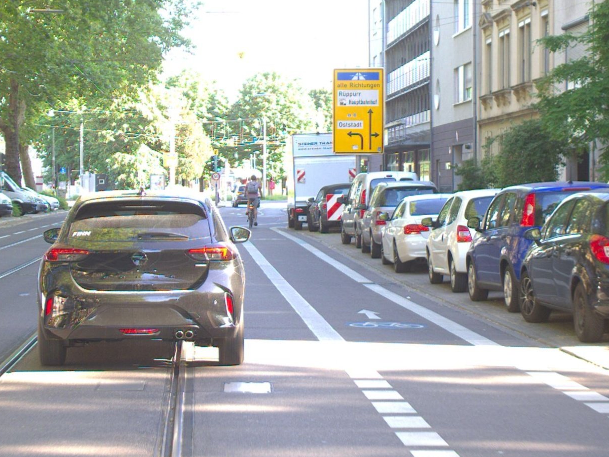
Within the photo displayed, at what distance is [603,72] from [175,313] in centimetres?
2986

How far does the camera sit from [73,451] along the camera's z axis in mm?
9612

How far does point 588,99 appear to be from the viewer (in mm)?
41036

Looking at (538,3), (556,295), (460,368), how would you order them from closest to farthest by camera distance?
(460,368) → (556,295) → (538,3)

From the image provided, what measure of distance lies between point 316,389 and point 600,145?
98.5ft

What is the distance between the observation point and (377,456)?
375 inches

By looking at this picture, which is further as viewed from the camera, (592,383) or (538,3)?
(538,3)

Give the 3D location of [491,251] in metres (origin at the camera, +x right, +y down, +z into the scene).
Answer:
(2.44, 0.30, 22.58)

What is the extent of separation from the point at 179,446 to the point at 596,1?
3840 cm

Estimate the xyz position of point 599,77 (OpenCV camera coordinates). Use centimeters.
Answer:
(722, -367, 4241)

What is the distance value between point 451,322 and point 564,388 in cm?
608

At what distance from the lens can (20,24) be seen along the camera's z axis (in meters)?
76.0

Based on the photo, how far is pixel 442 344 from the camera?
1640cm

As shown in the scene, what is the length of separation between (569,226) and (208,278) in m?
5.97

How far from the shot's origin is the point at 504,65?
6224 centimetres

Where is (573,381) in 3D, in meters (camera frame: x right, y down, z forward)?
(2.08, 1.17, 13.39)

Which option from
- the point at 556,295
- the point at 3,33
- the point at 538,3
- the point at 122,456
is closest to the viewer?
the point at 122,456

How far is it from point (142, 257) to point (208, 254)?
524 mm

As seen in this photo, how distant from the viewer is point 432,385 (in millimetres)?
12994

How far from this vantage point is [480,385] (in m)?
13.0

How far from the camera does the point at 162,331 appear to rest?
1308 centimetres

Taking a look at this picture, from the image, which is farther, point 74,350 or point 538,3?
point 538,3

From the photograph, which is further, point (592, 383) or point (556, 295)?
point (556, 295)
